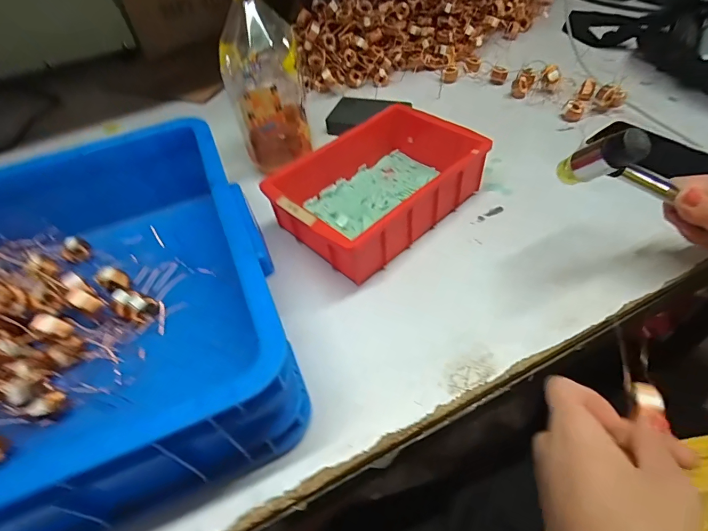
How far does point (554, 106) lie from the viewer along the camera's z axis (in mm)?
520

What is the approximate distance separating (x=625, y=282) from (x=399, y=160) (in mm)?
262

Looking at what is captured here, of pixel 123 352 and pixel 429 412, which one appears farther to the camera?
pixel 123 352

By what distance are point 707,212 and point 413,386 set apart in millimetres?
244

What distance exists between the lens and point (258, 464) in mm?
262

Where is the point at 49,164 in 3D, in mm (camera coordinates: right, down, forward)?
(-294, -98, 378)

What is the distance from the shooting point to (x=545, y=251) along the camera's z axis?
37.4 centimetres

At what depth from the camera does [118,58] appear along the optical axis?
736 millimetres

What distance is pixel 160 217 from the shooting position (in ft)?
1.364

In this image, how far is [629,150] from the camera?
0.255 m

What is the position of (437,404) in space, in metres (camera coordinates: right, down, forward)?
(0.061, 0.101, 0.285)

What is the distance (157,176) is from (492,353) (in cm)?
36.5

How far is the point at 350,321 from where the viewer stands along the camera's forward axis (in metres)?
0.340

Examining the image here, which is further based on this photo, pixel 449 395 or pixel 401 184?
pixel 401 184

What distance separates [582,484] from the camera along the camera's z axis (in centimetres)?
19.1

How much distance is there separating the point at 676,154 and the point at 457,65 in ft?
1.048

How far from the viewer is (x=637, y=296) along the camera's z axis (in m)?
0.327

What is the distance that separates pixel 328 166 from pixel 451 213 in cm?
14.4

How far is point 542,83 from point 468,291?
365mm

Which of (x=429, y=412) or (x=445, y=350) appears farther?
(x=445, y=350)

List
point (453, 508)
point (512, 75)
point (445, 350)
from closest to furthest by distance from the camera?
1. point (445, 350)
2. point (453, 508)
3. point (512, 75)

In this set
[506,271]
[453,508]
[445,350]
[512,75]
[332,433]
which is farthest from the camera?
[512,75]

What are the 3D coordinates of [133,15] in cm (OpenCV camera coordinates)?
(-39.8, -45.0, 70.4)
